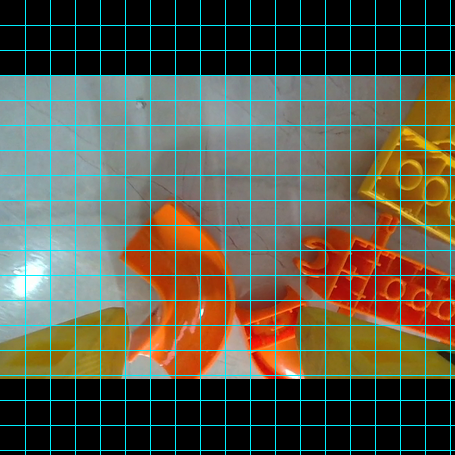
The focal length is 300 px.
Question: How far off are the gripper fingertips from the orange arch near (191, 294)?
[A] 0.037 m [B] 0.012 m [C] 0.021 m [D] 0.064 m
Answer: A

